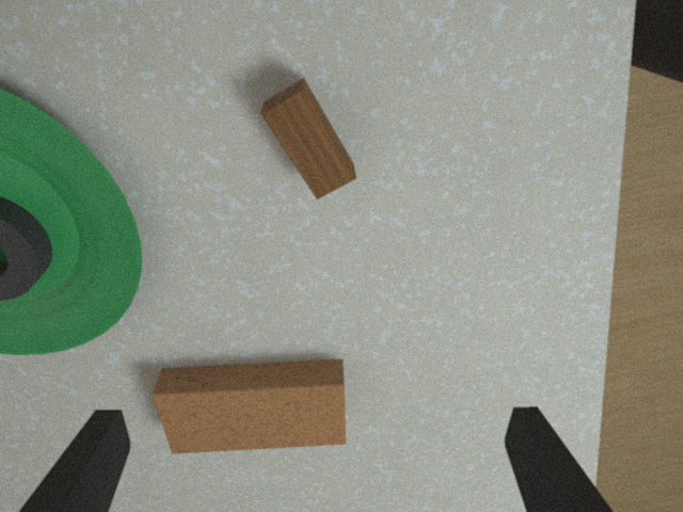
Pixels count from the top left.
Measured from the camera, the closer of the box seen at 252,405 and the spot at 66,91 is the spot at 66,91.
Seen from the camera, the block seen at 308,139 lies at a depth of 0.256 meters.
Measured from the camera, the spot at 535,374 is 0.394 meters away.
